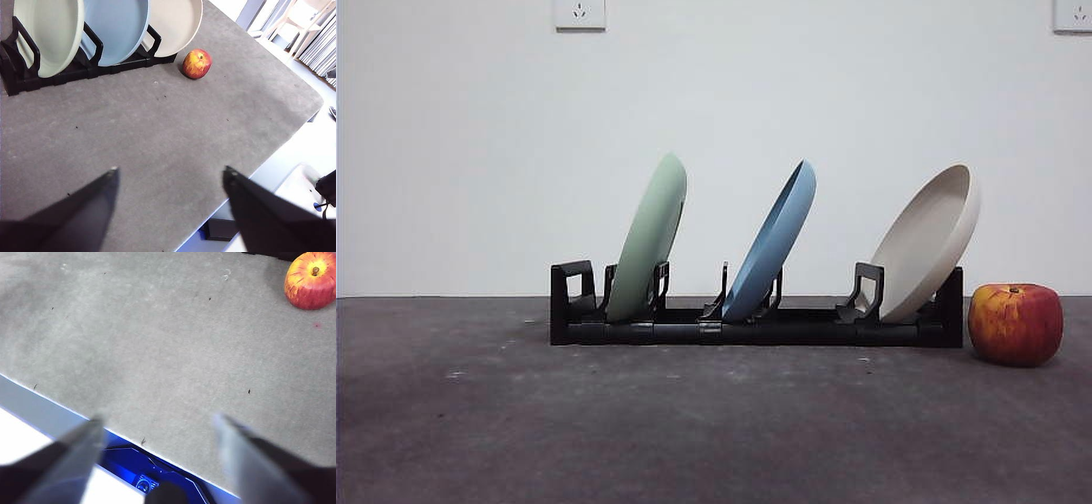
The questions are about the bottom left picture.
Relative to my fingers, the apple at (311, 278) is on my right.
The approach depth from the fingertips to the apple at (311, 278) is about 23.7 cm.
